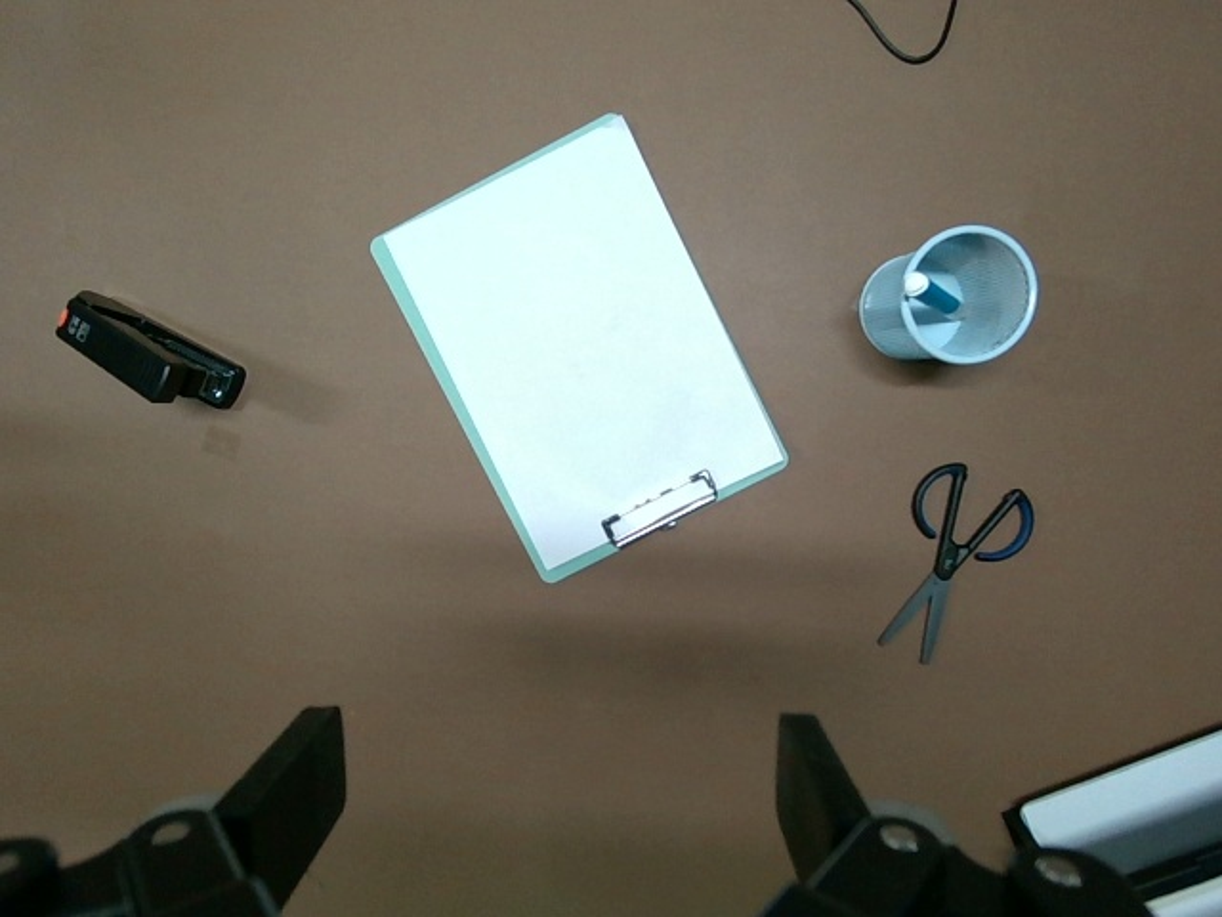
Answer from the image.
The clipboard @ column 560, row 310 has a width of 219 mm.
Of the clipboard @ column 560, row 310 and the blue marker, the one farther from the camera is the clipboard.
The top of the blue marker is 115 mm above the tabletop.
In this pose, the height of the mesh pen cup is 114 mm.
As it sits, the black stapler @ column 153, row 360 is 88 mm tall.
